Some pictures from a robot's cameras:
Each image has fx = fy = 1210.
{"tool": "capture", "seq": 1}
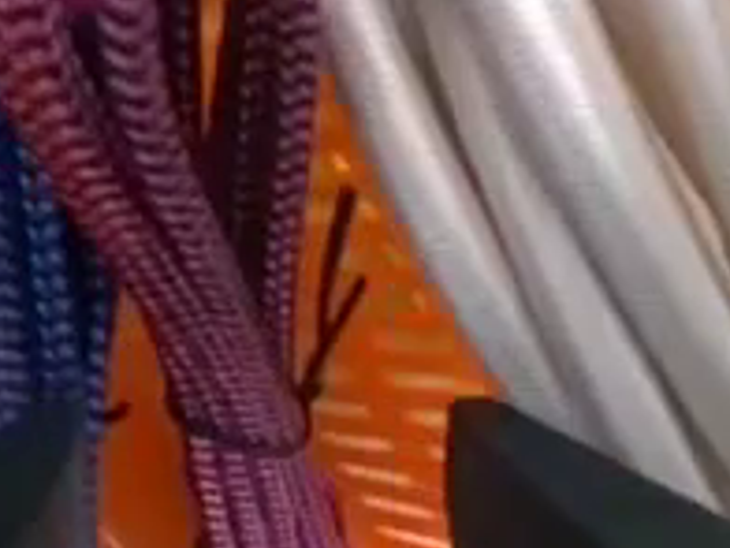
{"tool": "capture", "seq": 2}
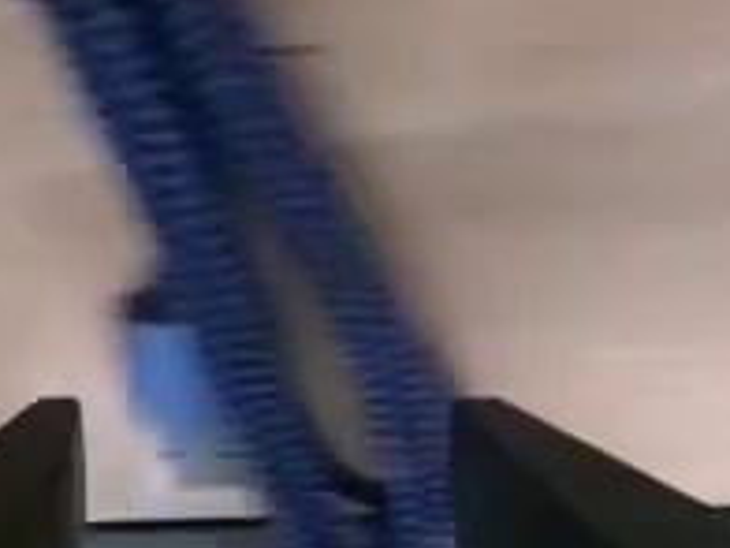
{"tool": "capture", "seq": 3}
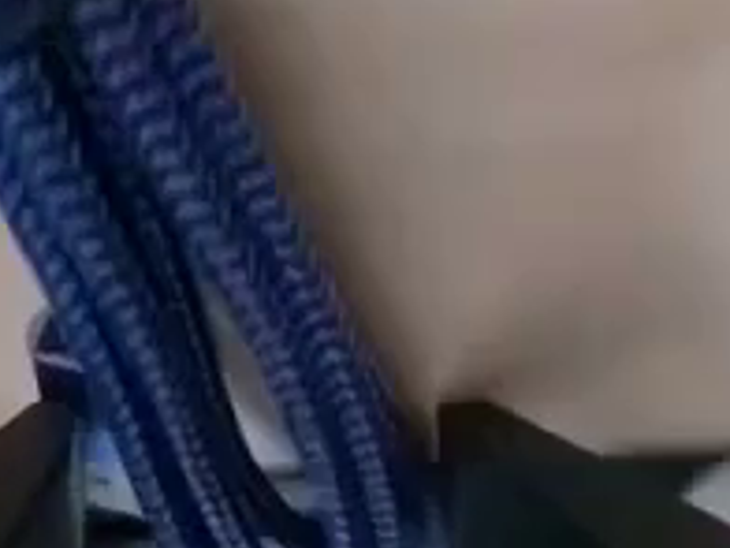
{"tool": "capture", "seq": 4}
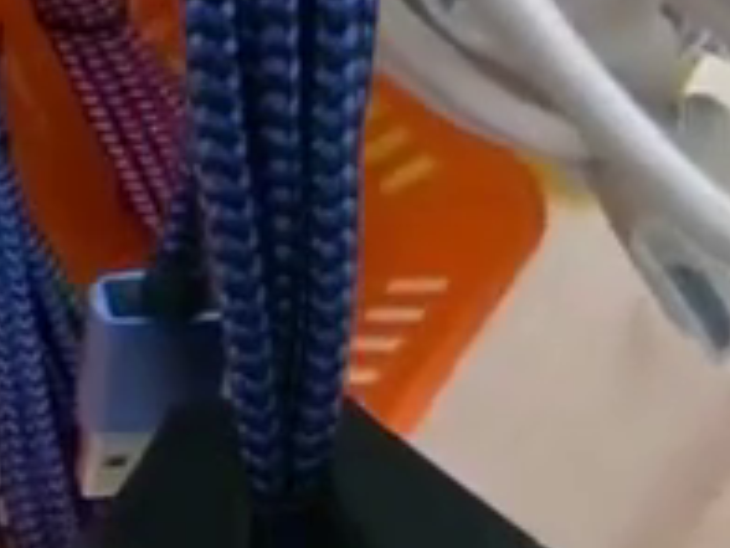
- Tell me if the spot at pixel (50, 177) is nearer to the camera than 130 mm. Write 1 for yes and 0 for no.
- 0
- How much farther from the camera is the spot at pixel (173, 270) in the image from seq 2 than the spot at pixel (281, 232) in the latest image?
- 30 mm
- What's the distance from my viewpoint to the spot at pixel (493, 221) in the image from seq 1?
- 94 mm
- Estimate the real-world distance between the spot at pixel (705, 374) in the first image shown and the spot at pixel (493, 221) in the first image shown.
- 18 mm
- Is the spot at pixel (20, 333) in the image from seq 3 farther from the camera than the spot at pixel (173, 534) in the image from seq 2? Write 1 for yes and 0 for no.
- 0
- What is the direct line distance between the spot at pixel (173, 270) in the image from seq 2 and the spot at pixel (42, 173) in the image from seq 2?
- 17 mm
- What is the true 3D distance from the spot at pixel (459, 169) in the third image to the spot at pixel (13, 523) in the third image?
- 38 mm
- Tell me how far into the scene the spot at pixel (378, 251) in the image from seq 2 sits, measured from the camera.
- 117 mm
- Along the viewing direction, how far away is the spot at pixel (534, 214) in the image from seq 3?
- 86 mm
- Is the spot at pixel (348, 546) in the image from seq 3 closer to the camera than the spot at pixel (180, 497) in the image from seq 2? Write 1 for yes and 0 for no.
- 1
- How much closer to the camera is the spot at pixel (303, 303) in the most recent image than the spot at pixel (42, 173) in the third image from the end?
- 31 mm
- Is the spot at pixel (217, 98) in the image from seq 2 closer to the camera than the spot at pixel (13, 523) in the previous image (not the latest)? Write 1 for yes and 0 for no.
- 0
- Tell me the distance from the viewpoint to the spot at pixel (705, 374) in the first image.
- 90 mm
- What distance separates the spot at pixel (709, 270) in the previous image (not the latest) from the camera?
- 89 mm
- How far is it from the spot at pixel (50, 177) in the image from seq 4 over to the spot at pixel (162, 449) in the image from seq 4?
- 139 mm
